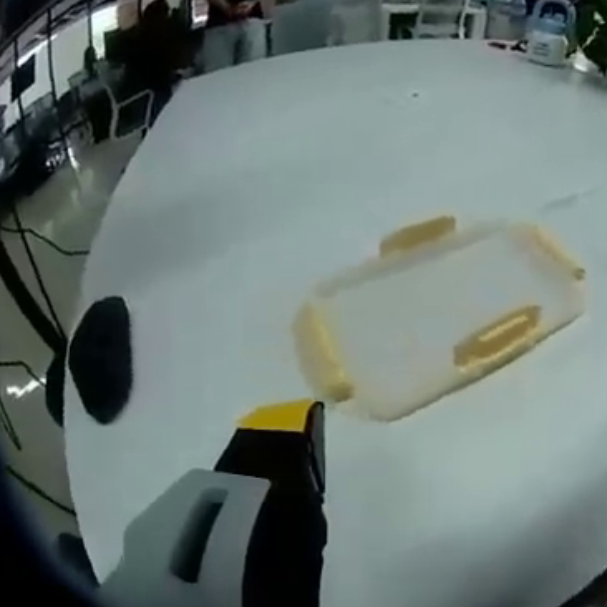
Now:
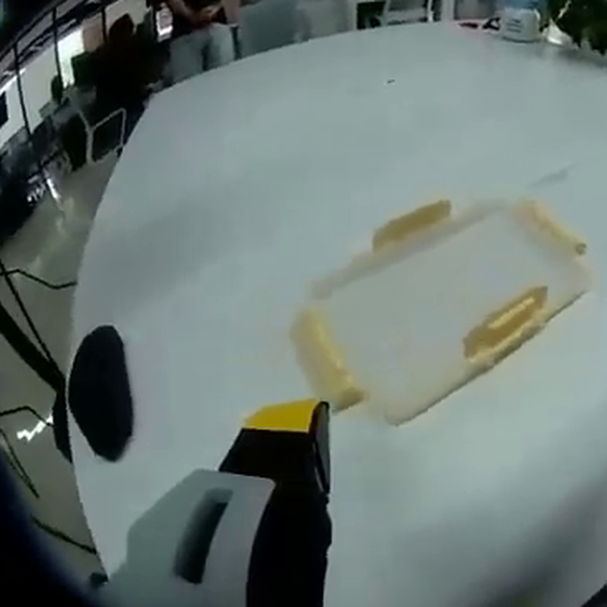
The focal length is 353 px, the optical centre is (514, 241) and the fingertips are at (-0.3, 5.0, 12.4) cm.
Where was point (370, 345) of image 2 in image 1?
[366, 345]
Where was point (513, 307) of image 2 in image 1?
[504, 323]
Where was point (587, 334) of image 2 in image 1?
[578, 355]
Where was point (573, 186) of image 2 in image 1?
[582, 212]
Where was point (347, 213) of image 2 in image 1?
[358, 217]
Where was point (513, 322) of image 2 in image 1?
[504, 337]
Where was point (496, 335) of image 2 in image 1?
[487, 348]
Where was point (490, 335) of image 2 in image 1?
[480, 348]
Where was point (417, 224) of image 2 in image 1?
[423, 236]
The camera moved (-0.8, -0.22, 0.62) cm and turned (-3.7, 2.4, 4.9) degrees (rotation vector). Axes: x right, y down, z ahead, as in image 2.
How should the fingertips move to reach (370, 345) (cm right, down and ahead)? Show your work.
Same point in image 1: (366, 345)
Lens distortion: too large to triangulate
Depth ≈ 18.5 cm
Right of the camera ≈ -8.3 cm
Down from the camera ≈ 6.0 cm
Offset = (right, down, depth) - fingertips = (-8.3, 6.0, 18.5) - (-0.3, 5.0, 12.4) = (-8.0, 1.0, 6.1) cm
Between the fingers? no
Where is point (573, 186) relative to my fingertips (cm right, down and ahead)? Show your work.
Same point in image 1: (582, 212)
Lens distortion: small
Without the rotation = (582, 212) rotated by (3.7, -2.4, -4.9) degrees = (564, 184)
Parallax in x = 564 - 573 = -9 px, too small to triangulate
Depth ≈ 32.7 cm
Right of the camera = (x - centre x) * depth / focal length = (573 - 514) * 32.7 / 353 = 5.5 cm
Down from the camera = (y - centre y) * depth / focal length = (186 - 241) * 32.7 / 353 = -5.1 cm
Offset = (right, down, depth) - fingertips = (5.5, -5.1, 32.7) - (-0.3, 5.0, 12.4) = (5.8, -10.1, 20.3) cm
Between the fingers? no
